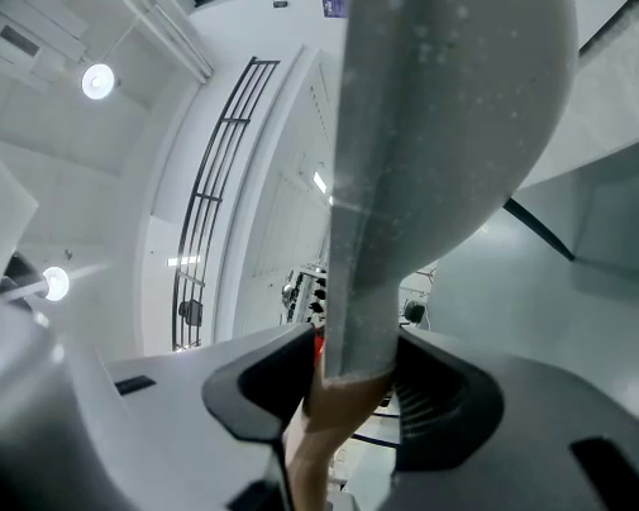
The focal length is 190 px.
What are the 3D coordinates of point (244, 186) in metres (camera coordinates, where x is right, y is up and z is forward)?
(-0.855, 0.755, 2.031)

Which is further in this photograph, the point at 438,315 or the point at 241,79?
the point at 241,79

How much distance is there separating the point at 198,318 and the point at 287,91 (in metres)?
3.295

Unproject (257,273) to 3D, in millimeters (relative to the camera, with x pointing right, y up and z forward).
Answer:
(-882, -265, 2713)

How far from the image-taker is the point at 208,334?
7.694ft

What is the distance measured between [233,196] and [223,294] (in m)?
1.160

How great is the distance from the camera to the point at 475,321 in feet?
3.185

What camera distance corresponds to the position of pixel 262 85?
1.968 meters

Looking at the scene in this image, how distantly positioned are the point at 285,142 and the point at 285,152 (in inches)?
6.33

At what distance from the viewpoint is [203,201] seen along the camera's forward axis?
2.253 meters

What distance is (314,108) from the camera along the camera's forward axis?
264.7 cm

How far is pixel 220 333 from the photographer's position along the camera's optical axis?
7.752ft

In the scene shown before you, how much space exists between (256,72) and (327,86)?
1091 millimetres

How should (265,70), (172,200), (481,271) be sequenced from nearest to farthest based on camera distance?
1. (481,271)
2. (265,70)
3. (172,200)

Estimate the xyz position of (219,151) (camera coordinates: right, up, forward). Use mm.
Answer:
(-1344, 1316, 2183)

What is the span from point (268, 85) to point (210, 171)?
1296 millimetres

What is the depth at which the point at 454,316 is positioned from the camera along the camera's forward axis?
1.244 metres

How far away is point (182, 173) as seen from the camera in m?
2.353

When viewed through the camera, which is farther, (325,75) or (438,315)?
(325,75)

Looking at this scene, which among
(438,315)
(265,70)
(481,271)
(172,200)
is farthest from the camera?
(172,200)

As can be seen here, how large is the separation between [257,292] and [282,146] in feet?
6.915

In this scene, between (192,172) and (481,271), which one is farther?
(192,172)

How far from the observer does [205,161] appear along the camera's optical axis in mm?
2230
